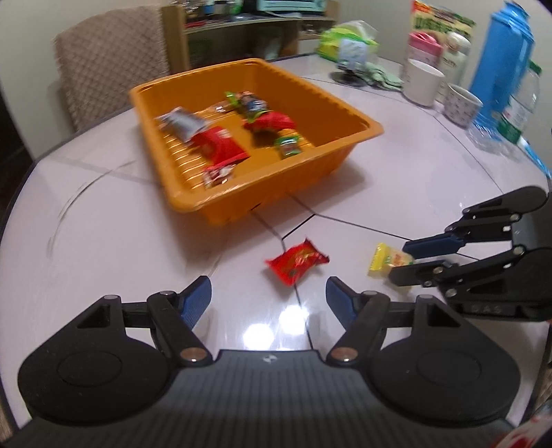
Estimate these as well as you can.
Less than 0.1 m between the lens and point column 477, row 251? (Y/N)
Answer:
N
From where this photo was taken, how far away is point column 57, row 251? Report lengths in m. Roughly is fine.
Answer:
roughly 0.21 m
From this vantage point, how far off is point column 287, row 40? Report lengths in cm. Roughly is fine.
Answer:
roughly 105 cm
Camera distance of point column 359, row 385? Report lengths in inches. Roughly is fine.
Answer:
roughly 2 in
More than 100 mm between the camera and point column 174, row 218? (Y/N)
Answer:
Y
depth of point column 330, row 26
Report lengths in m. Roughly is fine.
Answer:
roughly 1.10 m
